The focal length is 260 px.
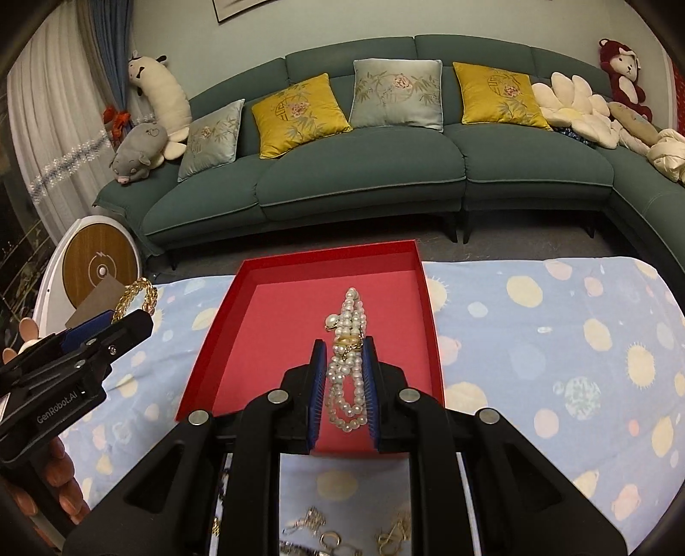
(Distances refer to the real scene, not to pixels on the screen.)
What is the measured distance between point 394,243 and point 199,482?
1.004ft

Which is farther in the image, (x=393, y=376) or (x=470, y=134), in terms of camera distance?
(x=470, y=134)

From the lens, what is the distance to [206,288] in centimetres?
40.7

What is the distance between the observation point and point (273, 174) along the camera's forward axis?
86.2 centimetres

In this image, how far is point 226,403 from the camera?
247 millimetres

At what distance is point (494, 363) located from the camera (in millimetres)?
222

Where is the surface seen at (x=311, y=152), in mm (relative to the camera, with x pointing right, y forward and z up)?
(-115, 897, 466)

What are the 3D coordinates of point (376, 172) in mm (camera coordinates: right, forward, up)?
(102, 753, 319)

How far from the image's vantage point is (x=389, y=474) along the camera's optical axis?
171mm

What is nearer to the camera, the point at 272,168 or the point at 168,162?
the point at 272,168

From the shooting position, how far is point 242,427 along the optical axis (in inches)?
2.49

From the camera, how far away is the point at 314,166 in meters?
0.82

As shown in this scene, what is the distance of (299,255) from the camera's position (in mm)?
342

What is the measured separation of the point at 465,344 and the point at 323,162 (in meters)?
0.76

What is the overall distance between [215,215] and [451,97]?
1138 millimetres

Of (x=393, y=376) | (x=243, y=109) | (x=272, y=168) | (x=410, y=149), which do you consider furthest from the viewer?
(x=243, y=109)

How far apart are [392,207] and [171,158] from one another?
1.26 m
